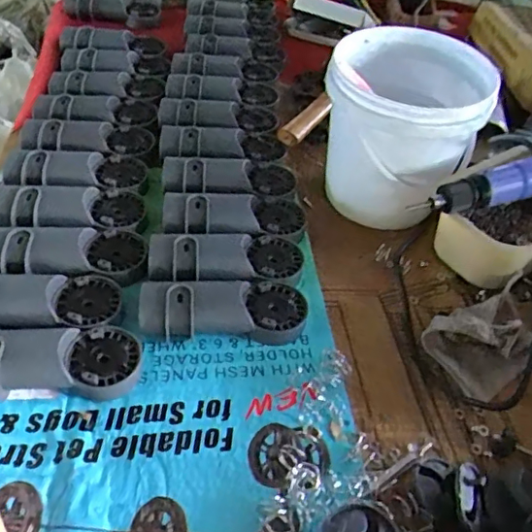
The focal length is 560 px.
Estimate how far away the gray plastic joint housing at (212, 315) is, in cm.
55.1
